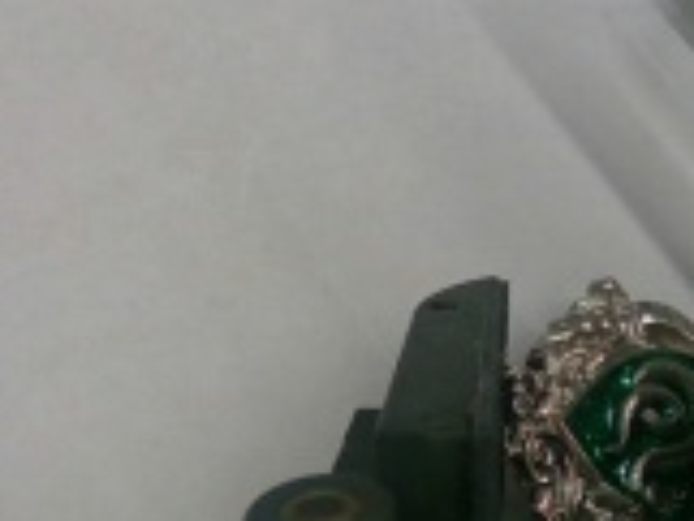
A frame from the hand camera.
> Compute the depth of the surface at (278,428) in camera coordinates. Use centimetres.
11.5 cm
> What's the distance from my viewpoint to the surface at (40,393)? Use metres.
0.118 m
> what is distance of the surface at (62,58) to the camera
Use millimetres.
140 mm
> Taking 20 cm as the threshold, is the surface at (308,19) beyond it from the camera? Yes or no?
No
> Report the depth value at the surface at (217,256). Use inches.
4.9 in
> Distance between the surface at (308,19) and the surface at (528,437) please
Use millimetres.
78 mm
